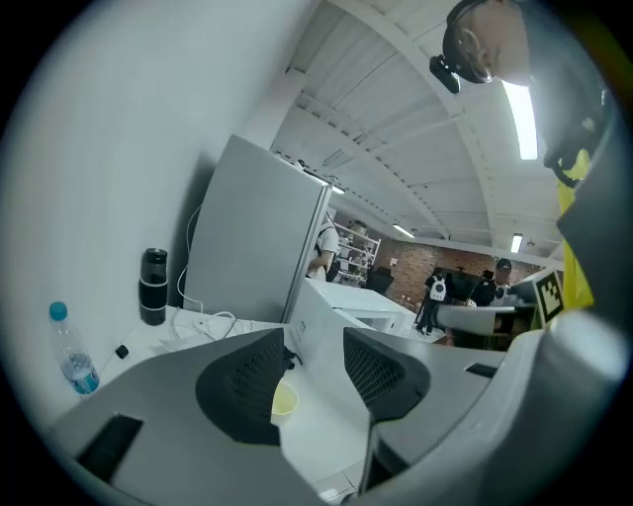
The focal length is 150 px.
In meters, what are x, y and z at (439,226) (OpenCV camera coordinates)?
(3.300, -0.712, 3.323)

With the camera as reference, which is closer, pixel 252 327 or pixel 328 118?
pixel 252 327

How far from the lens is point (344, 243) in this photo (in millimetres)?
4085

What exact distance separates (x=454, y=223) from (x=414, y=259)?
1.655 m

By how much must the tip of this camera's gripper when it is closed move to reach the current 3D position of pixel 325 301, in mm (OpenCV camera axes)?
(21, 97, 337)

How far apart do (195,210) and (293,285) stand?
0.631m

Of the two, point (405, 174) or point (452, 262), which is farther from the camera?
point (452, 262)

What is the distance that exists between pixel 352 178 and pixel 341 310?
3237 millimetres

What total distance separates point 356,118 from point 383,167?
3.277 feet

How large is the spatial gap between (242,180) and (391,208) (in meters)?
4.072

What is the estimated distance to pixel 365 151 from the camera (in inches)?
79.72

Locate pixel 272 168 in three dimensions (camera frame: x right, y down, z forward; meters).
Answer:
(-0.189, -0.365, 0.579)

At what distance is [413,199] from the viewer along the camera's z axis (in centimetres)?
266.9

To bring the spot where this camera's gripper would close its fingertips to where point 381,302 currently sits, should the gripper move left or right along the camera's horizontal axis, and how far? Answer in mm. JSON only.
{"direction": "right", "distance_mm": 275}

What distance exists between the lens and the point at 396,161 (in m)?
1.995

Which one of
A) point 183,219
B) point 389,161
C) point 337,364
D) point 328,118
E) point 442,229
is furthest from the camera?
point 442,229

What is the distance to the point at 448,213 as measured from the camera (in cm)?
269.8

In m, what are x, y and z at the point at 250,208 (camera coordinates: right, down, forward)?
(-0.269, -0.185, 0.568)

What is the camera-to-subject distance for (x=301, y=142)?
2306 mm

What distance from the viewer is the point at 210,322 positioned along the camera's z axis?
477 millimetres

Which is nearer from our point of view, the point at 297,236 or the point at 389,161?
the point at 297,236

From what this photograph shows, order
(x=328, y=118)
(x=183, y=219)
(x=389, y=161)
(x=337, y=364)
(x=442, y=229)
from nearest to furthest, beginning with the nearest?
1. (x=337, y=364)
2. (x=183, y=219)
3. (x=328, y=118)
4. (x=389, y=161)
5. (x=442, y=229)

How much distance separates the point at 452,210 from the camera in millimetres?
2520

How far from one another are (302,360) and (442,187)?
10.321ft

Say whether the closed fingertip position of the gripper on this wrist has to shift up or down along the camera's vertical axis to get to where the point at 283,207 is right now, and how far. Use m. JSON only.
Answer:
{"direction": "up", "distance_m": 0.262}

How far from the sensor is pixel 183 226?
1.765 ft

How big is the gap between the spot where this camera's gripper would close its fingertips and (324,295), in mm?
391
